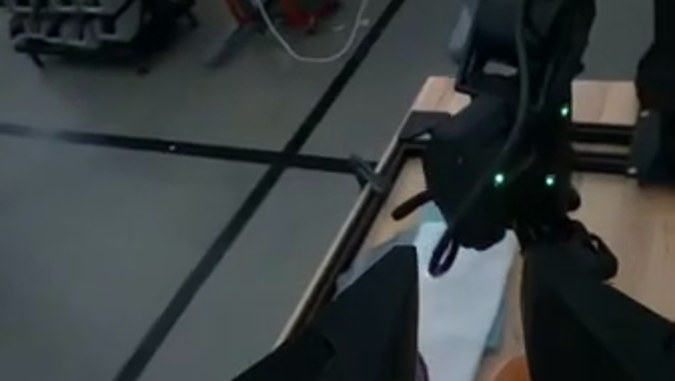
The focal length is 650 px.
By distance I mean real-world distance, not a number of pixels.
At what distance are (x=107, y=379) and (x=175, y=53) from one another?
1.932m

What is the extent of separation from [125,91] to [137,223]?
104.7 centimetres

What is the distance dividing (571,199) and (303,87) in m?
2.412

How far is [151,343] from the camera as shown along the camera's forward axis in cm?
204.3

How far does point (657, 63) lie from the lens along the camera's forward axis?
0.641 meters

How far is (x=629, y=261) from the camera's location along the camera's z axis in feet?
2.224

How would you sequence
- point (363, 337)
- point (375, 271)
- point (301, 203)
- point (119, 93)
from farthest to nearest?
point (119, 93) > point (301, 203) > point (375, 271) > point (363, 337)

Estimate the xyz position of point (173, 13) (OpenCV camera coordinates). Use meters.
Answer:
(-0.862, -0.945, 3.551)

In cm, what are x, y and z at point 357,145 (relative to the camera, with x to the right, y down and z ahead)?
(8.0, -17.0, 244.4)

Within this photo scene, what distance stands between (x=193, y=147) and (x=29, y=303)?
32.48 inches

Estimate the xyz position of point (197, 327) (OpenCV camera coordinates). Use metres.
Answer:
(-0.413, 0.411, 2.028)

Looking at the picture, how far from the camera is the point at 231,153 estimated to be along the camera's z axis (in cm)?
265.0

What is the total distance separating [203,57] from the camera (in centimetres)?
332.6

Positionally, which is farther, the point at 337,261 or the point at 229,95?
the point at 229,95

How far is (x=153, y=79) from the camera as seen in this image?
331.2cm

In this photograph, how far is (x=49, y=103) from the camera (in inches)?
135.08

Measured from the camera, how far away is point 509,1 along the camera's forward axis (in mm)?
431

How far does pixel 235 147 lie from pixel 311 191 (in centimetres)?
48.7

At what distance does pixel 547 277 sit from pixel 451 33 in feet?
9.333

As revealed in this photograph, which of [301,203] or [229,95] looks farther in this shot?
[229,95]

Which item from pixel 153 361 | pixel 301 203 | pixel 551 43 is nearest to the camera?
pixel 551 43

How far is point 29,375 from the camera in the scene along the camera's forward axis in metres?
2.093

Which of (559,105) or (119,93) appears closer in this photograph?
(559,105)
